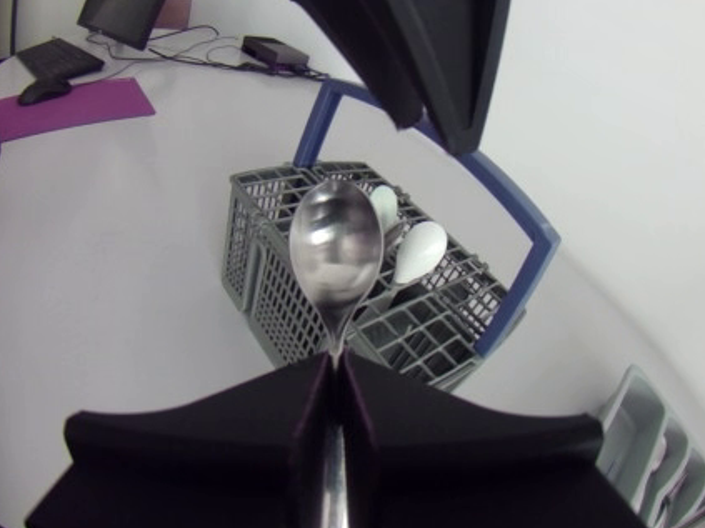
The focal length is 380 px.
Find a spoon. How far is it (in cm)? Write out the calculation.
Location: (334, 237)
Edges: (300, 287), (382, 254)
Size in the image = √((382 − 300)² + (287 − 254)²) = 88 px
True size ≈ 2.5 cm
Distance from the camera = focal length × true size ÷ size in the image = 380 × 2.5 ÷ 88 = 10.8 cm
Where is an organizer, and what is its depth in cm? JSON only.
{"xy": [430, 337], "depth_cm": 22.1}
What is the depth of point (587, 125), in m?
0.561
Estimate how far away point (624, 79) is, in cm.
47.5
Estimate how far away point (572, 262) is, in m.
0.646
